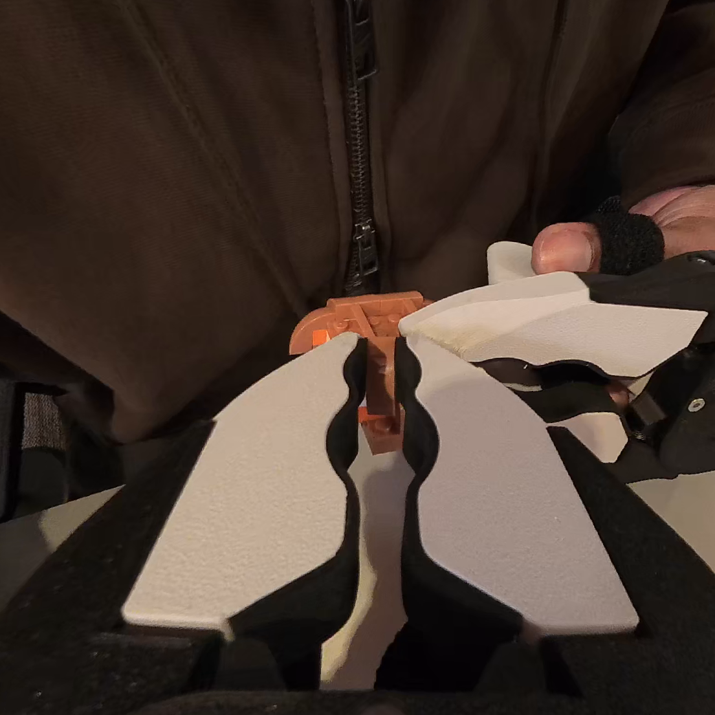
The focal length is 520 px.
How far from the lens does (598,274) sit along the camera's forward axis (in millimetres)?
156

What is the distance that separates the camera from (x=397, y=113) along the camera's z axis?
194mm

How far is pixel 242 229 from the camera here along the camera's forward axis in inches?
7.84

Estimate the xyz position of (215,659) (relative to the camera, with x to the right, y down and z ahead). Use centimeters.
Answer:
(-1.6, 3.6, 6.1)

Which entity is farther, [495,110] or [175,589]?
[495,110]

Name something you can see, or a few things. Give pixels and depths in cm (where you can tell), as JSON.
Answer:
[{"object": "small orange-brown lego assembly", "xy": [378, 391]}, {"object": "brown zipped hoodie", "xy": [166, 121], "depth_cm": 15.9}]

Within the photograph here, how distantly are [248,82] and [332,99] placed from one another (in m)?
0.03

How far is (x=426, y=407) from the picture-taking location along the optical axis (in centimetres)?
9.9

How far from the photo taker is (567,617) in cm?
6.2

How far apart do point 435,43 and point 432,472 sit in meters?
0.16

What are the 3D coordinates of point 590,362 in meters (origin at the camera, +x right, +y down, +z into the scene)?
(0.075, 0.001, 0.162)

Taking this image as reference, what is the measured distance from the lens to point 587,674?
0.06 metres

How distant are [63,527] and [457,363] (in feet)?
0.85

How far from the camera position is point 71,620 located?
6.4cm

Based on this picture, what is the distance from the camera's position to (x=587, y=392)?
0.610 feet

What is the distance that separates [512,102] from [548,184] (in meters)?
0.06

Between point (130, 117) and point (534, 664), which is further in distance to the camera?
point (130, 117)
